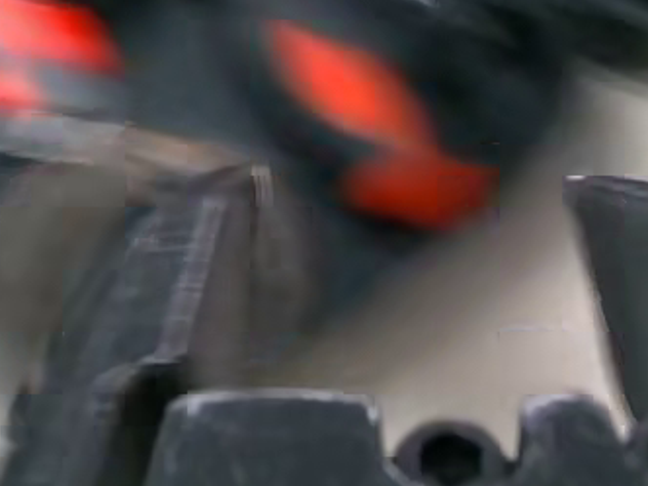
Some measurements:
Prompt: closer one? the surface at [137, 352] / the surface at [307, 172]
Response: The surface at [137, 352]

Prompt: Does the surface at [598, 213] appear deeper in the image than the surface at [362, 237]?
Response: No

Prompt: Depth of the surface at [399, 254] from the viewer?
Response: 16.5cm

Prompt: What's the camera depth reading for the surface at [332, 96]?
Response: 15.9cm

